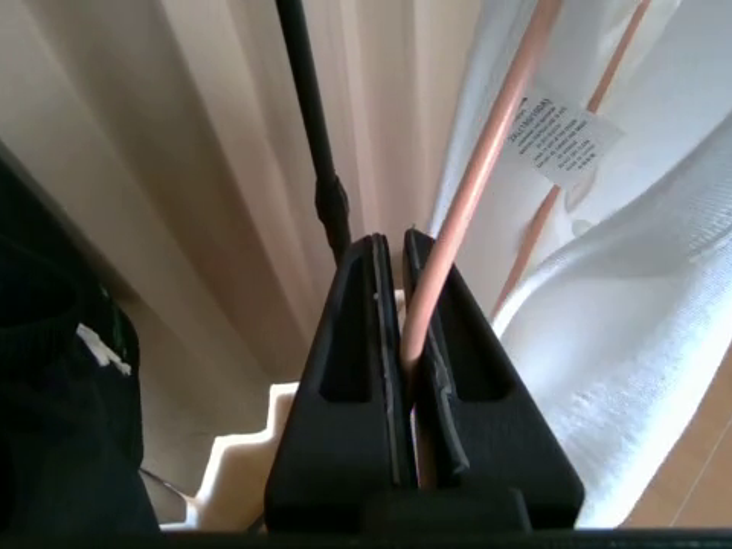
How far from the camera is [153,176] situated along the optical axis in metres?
0.640

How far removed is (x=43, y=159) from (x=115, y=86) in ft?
0.367

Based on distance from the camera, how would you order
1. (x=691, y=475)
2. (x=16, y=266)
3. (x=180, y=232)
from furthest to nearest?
1. (x=691, y=475)
2. (x=180, y=232)
3. (x=16, y=266)

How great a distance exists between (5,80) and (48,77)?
4.0 centimetres

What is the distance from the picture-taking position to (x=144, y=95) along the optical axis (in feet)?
1.863

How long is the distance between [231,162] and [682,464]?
1.078 m

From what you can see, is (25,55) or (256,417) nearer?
(25,55)

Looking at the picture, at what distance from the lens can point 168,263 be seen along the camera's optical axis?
73.6 cm

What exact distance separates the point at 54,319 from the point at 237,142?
0.441 meters

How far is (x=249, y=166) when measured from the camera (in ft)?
2.385

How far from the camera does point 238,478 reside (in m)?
1.124

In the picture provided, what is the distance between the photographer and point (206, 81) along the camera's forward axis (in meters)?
0.604

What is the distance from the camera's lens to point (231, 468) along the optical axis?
44.95 inches

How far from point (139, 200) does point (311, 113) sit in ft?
1.101

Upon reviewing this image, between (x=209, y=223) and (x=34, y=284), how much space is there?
0.448 metres

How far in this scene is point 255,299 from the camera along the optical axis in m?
0.933

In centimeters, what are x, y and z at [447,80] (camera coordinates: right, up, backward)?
(14.1, 33.8, -86.1)

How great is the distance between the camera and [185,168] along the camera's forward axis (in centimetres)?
66.4

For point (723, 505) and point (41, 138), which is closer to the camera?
point (41, 138)

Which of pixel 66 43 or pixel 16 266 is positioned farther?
pixel 66 43

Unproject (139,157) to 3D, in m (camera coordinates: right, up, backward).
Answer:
(-0.284, 0.147, -0.613)

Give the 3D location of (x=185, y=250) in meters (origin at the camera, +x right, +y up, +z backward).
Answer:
(-0.279, 0.037, -0.757)

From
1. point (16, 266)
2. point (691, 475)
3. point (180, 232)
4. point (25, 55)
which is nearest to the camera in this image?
point (16, 266)
